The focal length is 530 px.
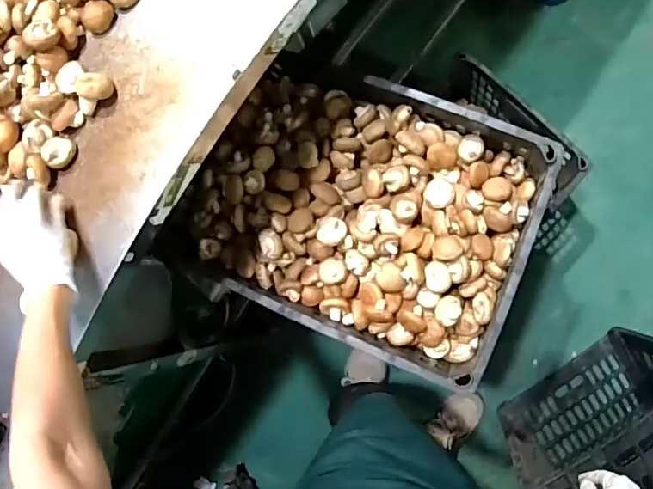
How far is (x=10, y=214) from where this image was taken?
50.4 centimetres

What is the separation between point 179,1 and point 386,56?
69.5 centimetres

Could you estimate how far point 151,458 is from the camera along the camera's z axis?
1.280m

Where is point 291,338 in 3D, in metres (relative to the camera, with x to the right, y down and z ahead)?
(-0.086, 0.227, 1.272)

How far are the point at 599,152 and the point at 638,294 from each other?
1.208 ft

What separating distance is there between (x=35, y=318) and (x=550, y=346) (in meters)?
1.096

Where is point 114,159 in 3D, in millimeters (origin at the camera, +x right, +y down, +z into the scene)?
(-244, -99, 568)

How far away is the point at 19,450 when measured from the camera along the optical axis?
0.319m

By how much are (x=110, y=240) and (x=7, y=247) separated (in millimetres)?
121

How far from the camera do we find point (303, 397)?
1.320 meters

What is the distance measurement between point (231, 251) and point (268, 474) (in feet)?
2.508

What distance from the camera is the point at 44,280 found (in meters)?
0.475

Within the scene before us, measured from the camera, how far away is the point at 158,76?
55.9 cm

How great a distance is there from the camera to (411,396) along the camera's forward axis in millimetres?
1221

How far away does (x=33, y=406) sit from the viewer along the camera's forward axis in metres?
0.350

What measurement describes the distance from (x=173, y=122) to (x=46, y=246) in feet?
0.618

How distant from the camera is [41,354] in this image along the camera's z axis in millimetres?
400

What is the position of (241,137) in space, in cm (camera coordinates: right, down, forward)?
(-14.5, -18.2, 87.8)
